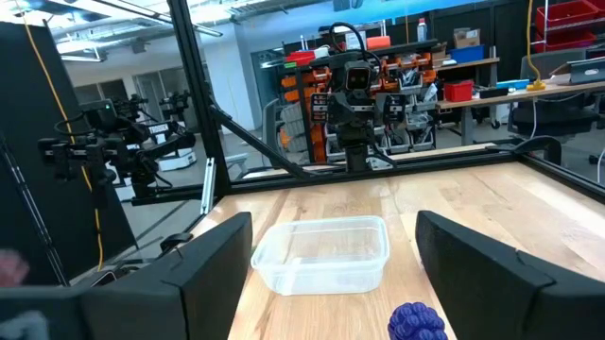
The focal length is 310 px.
[INFO] the surface at 579,40 depth value: 10.5ft
[INFO] depth reading for the surface at 215,140: 2.5ft
[INFO] the surface at 31,233 distance from viewpoint: 6.5ft
[INFO] the surface at 290,23 or the surface at 466,130 in front: the surface at 466,130
[INFO] camera depth of the surface at 155,50: 13.9ft
[INFO] the surface at 215,140 / the surface at 466,130 distance: 8.3ft
